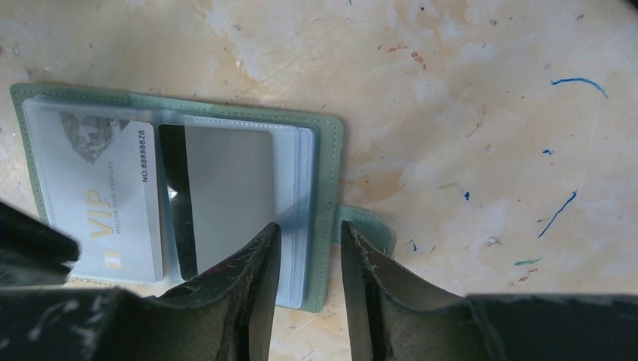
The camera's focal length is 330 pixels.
Input: vector from the fingertips to the credit card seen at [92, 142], camera axes (x right, y down, z forward), in centimetres?
Output: -10.0, -3.9, -0.2
